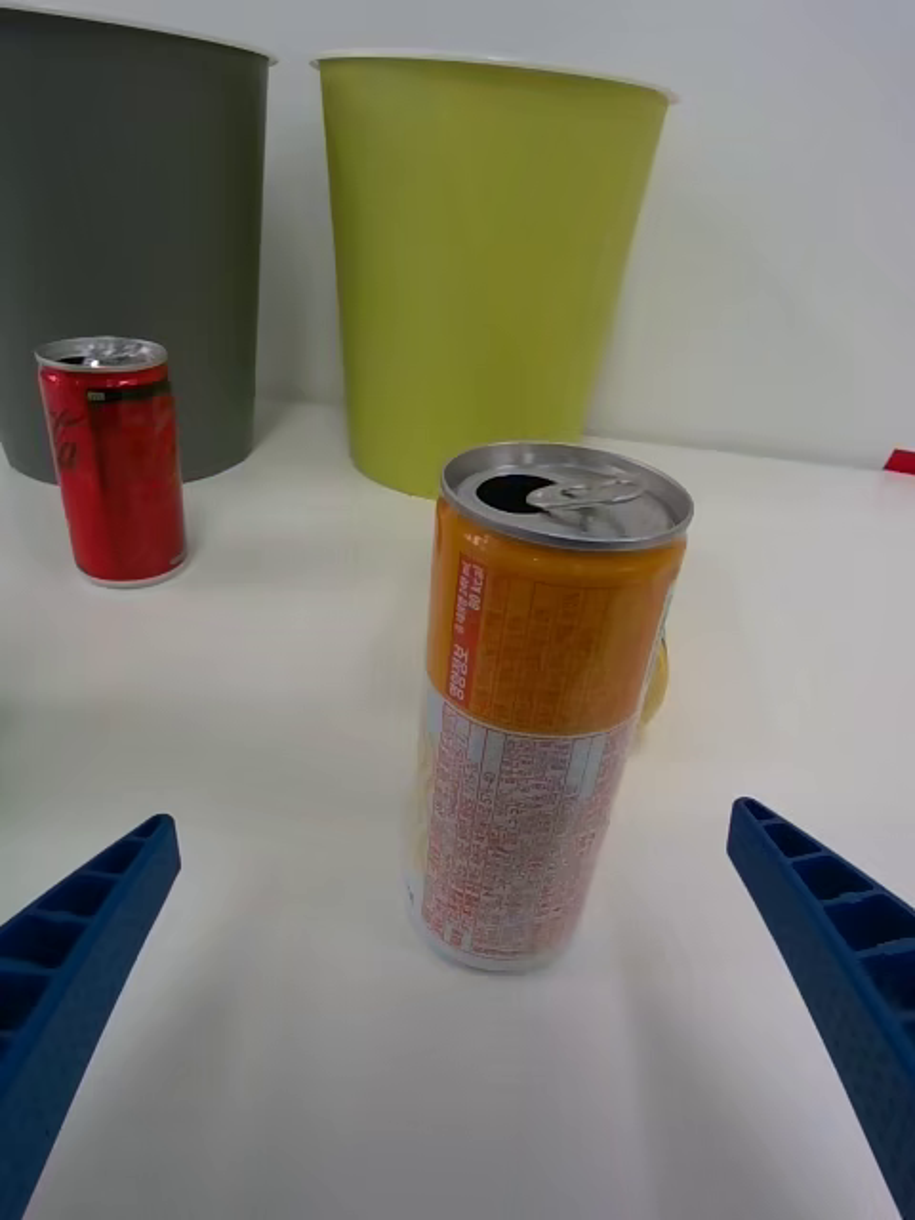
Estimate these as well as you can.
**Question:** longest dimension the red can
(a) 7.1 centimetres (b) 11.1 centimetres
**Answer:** b

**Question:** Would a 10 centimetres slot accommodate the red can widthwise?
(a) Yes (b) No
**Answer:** a

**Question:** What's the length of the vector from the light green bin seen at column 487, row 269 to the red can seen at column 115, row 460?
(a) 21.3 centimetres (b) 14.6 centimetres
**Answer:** a

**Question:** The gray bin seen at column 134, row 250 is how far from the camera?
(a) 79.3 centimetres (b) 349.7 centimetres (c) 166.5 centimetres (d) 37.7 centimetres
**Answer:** d

